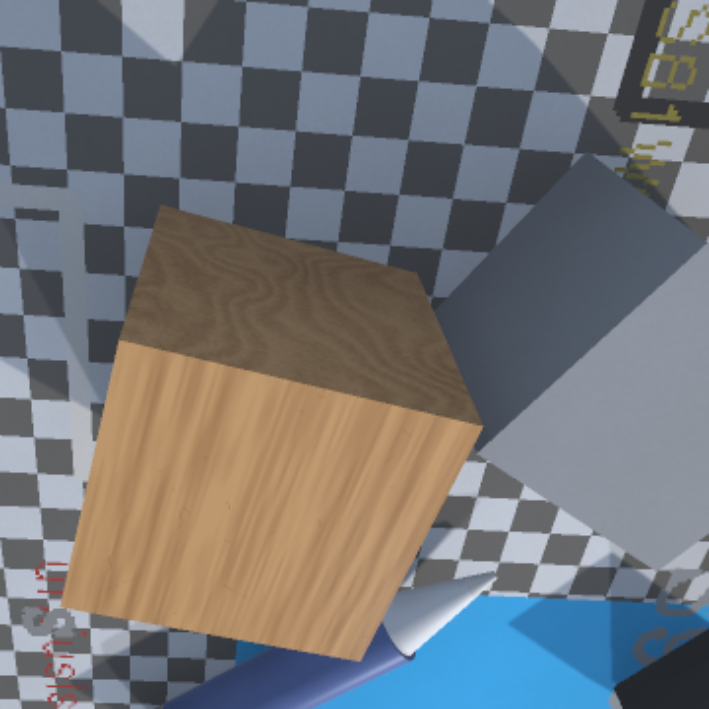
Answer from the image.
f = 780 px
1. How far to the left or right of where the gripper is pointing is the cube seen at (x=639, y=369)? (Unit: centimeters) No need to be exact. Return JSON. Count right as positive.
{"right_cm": 3}
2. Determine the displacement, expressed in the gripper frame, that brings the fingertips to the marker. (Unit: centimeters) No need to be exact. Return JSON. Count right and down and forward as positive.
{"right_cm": 0, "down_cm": 7, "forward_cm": 5}
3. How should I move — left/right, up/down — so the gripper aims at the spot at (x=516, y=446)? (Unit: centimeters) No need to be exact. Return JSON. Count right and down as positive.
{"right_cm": 2, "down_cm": -1}
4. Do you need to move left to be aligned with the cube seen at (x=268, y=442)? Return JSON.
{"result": true}
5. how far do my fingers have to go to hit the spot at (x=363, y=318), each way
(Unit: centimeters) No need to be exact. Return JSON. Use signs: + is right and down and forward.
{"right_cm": 0, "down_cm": -2, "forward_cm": 4}
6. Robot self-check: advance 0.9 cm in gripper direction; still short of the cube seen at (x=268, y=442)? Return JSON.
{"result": true}
